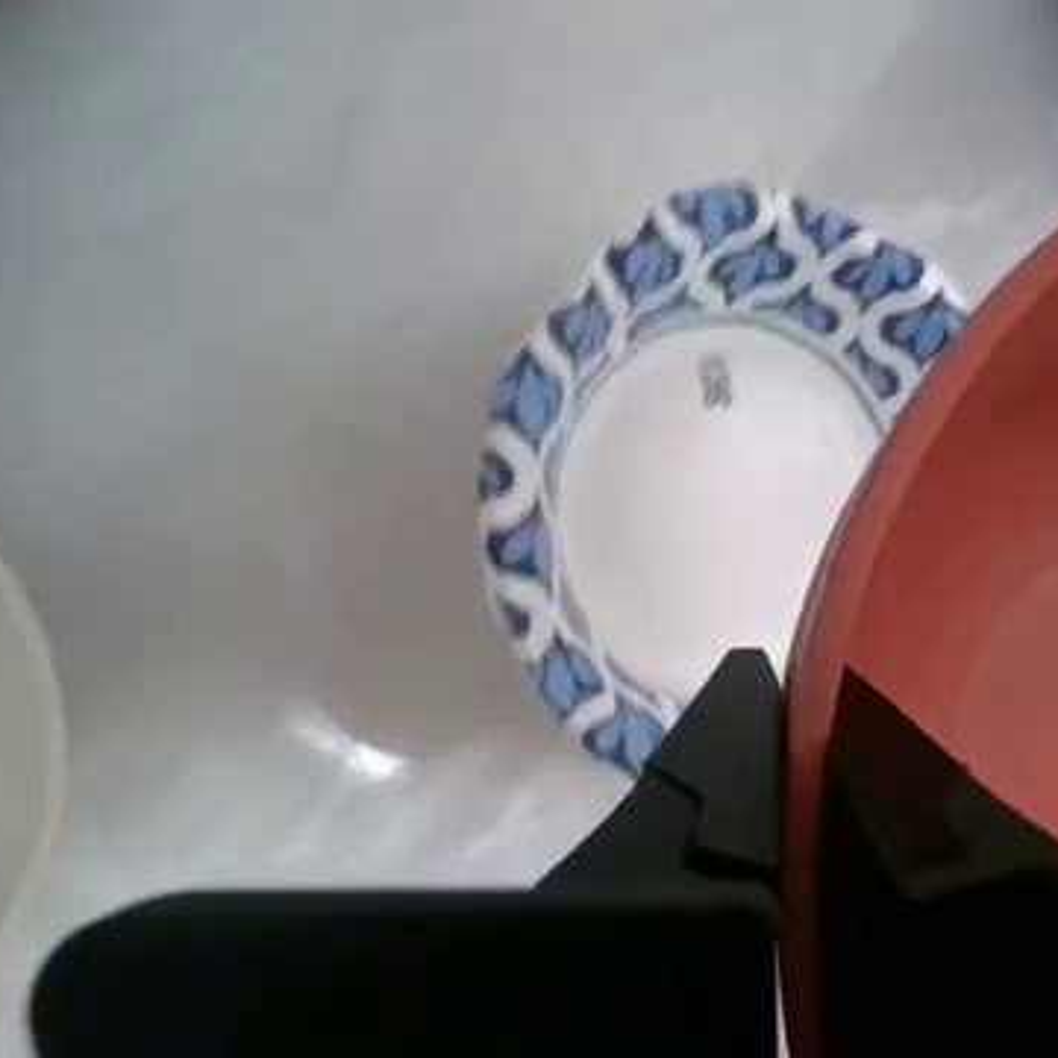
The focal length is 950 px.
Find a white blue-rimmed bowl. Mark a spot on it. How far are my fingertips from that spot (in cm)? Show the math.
Where the fingertips would meet: at (758, 696), depth ≈ 10.9 cm
White blue-rimmed bowl: at (703, 386), depth ≈ 30.7 cm
Forward = object depth − fingertip depth = 30.7 − 10.9 = 19.8 cm
Right of the fingertips ≈ 0.2 cm
Down from the fingertips ≈ -6.6 cm
Straight-line distance = √(forward² + right² + down²) = √(19.8² + 0.2² + (-6.6)²) = 20.9 cm
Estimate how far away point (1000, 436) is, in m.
0.121
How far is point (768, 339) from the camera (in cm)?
31.4
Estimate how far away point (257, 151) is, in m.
0.277
